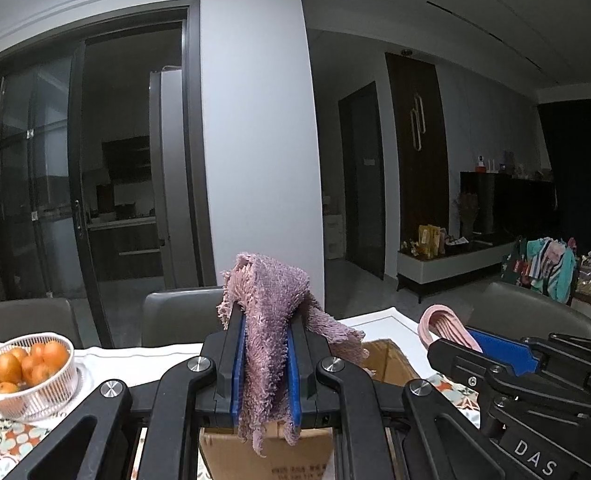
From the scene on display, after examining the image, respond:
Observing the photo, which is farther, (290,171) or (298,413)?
(290,171)

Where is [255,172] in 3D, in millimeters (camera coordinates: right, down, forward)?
(-194, -339, 1402)

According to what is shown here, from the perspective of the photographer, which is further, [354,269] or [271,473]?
[354,269]

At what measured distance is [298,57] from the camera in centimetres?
134.6

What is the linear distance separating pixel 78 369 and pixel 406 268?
253.9cm

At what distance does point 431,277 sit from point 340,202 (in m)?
1.813

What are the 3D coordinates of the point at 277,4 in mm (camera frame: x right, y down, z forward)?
(-63, -1354, 1244)

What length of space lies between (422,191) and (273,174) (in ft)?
5.873

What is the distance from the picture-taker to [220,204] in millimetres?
1382

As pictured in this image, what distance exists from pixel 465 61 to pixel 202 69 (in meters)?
2.854

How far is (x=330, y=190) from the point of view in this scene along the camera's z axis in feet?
12.415

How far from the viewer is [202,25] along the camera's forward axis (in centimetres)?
116.7

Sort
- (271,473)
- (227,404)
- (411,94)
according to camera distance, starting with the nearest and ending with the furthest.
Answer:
(227,404), (271,473), (411,94)

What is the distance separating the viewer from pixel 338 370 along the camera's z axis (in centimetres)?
7.8

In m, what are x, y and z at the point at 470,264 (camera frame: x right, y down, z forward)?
(1.709, 0.240, 2.425)

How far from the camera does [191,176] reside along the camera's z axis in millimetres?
1334

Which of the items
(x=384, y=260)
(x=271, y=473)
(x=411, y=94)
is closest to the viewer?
(x=271, y=473)

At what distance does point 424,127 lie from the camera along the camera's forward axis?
241.6 cm

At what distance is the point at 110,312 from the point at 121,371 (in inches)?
85.37

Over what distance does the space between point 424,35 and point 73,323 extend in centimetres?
332.3

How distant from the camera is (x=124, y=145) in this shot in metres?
2.942

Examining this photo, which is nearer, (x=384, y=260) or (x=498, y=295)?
(x=498, y=295)

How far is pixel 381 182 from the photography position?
2875 mm
